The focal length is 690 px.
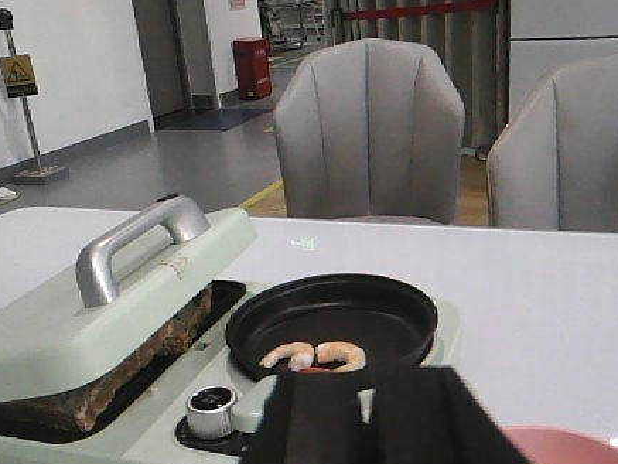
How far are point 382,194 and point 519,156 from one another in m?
0.653

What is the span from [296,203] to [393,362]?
1334mm

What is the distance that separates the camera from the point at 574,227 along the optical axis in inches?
50.84

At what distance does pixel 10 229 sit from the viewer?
1.078m

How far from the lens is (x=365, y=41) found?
1871 millimetres

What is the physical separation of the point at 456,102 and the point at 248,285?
46.03 inches

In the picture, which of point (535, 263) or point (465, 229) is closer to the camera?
point (535, 263)

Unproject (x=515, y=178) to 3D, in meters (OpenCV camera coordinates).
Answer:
(0.378, -0.097, 1.255)

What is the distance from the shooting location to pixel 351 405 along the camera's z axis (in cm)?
9.9

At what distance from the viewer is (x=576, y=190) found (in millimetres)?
1279

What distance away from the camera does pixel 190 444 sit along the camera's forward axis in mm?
441

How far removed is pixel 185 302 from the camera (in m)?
0.518

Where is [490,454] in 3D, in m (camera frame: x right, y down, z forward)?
(0.022, 0.027, 0.083)

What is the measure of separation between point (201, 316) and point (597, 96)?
961 mm

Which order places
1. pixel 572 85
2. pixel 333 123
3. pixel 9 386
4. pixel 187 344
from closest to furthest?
pixel 9 386, pixel 187 344, pixel 572 85, pixel 333 123

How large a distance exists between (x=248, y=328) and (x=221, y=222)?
94 millimetres

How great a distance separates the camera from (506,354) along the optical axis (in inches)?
24.04

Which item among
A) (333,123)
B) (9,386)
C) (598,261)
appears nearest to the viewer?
(9,386)

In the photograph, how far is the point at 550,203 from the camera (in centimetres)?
127.9

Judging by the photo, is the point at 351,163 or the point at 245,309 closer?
the point at 245,309

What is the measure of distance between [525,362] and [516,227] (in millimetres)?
711

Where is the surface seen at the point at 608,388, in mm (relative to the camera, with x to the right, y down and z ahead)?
(241, 126, 551)

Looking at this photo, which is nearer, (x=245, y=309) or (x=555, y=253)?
(x=245, y=309)
